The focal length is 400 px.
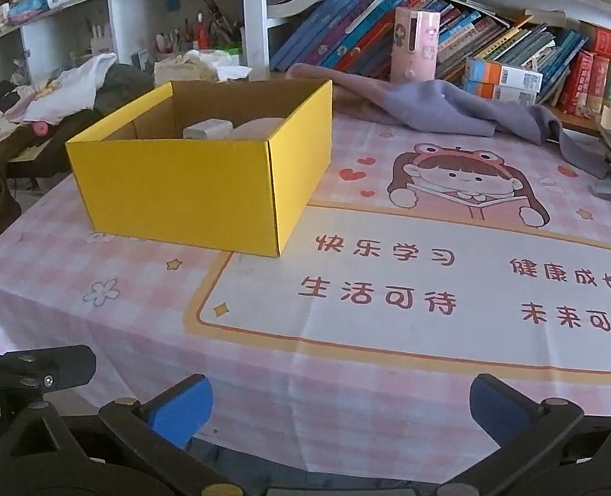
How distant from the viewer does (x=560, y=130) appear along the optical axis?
0.561m

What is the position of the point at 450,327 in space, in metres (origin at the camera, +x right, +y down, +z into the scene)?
(0.116, 0.063, 0.303)

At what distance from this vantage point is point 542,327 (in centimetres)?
29.5

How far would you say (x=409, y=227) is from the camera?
41.0 centimetres

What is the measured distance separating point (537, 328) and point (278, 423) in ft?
0.779

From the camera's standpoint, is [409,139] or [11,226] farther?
[409,139]

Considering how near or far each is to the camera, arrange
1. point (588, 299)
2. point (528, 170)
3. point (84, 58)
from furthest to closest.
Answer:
1. point (84, 58)
2. point (528, 170)
3. point (588, 299)

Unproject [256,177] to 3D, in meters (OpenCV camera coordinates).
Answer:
(-0.041, -0.058, 0.327)

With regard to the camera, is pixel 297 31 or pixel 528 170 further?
pixel 297 31

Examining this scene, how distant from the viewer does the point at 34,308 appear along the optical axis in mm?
349

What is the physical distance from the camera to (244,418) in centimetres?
33.3

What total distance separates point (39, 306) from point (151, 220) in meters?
0.150

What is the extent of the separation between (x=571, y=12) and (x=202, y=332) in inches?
39.23

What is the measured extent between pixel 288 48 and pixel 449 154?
0.440 metres

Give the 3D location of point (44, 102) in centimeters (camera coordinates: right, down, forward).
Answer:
(-57.8, -33.0, 70.4)

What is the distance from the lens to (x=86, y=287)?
0.356 m

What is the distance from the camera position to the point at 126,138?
17.88 inches

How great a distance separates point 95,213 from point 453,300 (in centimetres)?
38.6

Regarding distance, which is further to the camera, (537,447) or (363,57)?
(363,57)

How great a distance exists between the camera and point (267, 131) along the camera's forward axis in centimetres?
46.0

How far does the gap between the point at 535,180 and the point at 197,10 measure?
0.957 m

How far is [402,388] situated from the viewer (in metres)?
0.261

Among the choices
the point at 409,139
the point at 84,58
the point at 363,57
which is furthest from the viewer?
the point at 84,58
